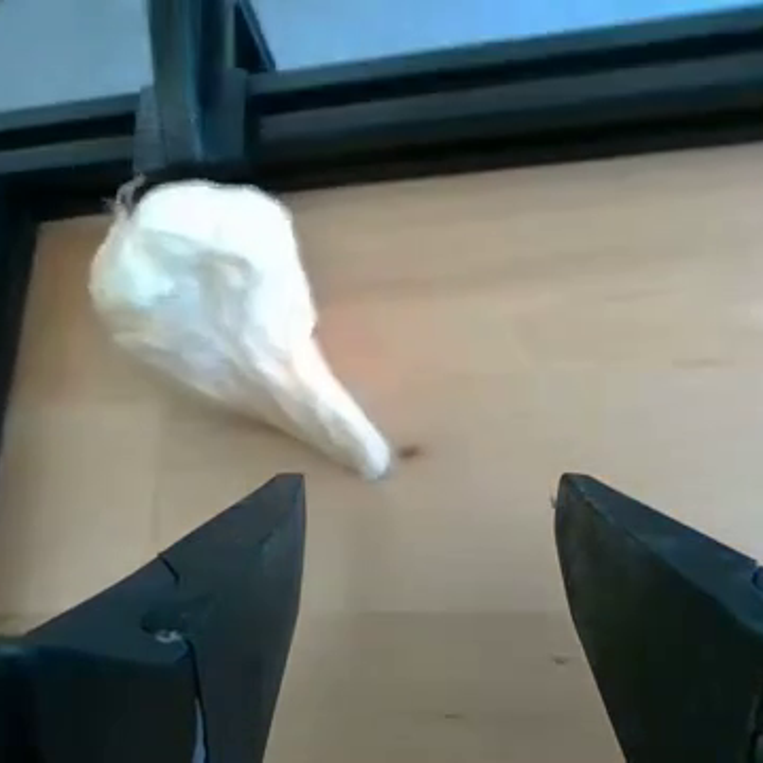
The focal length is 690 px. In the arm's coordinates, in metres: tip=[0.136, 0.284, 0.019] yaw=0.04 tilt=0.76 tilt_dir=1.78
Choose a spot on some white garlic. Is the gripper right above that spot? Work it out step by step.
White garlic: at (221, 312)
Spot straight below the gripper: (426, 546)
Error right in the image ~ -0.034 m
Error up in the image ~ 0.039 m
Image right, in the arm's axes = (cos(yaw), sin(yaw)) = (cos(0.04), sin(0.04)) = (0.999, 0.040)
Image up, in the arm's axes = (-sin(yaw), cos(yaw)) = (-0.040, 0.999)
Move = error right * image right + error up * image up = -0.034 * (0.999, 0.040) + 0.039 * (-0.040, 0.999) = (-0.036, 0.038) m
Target = tip + move = (0.136, 0.284) + (-0.036, 0.038) = (0.100, 0.322) m
Length of the move = sqrt((-0.036)**2 + 0.038**2) = 0.052 m
Lined up (within 0.02 m)? 0.052 >= 0.02, so no
